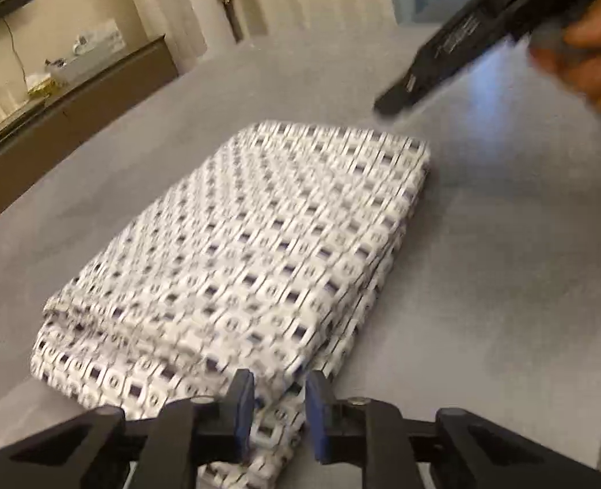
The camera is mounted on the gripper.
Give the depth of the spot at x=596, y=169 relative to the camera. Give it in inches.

10.4 in.

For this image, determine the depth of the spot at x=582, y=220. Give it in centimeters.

23.0 cm.

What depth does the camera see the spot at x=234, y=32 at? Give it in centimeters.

189.6 cm.

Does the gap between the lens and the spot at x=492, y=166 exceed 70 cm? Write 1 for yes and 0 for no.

0

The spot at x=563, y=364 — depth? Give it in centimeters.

16.6 cm.

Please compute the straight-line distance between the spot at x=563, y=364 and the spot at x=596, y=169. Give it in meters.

0.178 m.

